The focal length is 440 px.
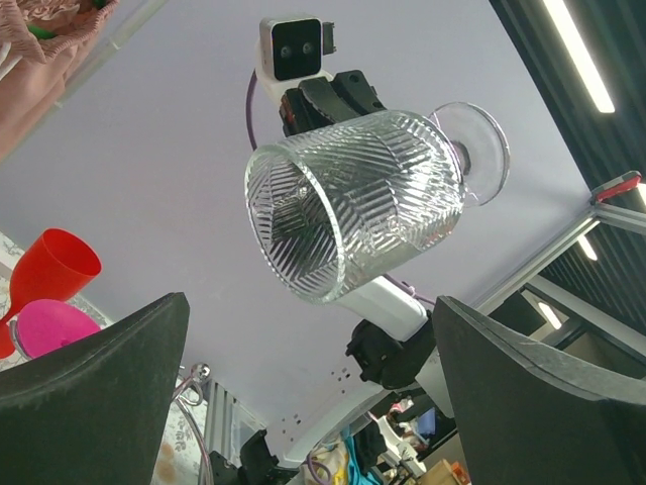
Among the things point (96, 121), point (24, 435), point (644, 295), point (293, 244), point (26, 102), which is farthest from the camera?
point (644, 295)

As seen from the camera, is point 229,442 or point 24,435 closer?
point 24,435

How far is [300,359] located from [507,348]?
0.943 meters

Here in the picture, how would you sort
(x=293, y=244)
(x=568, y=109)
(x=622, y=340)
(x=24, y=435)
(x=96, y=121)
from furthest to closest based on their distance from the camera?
1. (x=622, y=340)
2. (x=568, y=109)
3. (x=96, y=121)
4. (x=293, y=244)
5. (x=24, y=435)

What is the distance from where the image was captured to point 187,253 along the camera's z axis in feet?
2.877

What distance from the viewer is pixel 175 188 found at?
0.835 m

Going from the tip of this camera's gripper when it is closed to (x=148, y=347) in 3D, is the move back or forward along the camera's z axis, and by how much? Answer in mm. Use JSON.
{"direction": "back", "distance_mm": 36}

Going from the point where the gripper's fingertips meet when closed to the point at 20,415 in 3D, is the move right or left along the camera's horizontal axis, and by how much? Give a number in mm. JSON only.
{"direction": "left", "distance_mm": 42}

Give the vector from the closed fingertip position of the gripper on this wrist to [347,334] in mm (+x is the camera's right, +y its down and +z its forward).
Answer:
(60, 194, 856)

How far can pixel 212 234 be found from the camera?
87.6 cm

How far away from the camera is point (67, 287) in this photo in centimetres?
53.6

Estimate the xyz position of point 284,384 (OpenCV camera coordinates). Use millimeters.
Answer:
(-92, 332, 1009)

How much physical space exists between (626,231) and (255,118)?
422.9cm

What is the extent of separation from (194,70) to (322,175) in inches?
28.39

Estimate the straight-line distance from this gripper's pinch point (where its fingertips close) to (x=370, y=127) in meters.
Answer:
0.079

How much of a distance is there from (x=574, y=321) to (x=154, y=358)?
6358 millimetres

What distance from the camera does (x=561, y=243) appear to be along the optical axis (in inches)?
41.44

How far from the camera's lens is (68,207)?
808 mm

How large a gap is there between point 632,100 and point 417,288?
255.9 centimetres

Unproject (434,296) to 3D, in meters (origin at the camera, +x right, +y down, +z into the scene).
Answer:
(0.268, 0.131, 1.049)

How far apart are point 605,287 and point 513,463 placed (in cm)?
585.6

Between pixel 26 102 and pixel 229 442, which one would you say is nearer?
pixel 26 102

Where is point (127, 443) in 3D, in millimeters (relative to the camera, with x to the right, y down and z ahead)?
(-46, 47, 101)

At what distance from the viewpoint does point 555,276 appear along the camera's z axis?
5874 millimetres

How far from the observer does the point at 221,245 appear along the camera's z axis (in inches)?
34.86

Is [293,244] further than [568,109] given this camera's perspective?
No

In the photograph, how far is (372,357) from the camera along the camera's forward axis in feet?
1.933
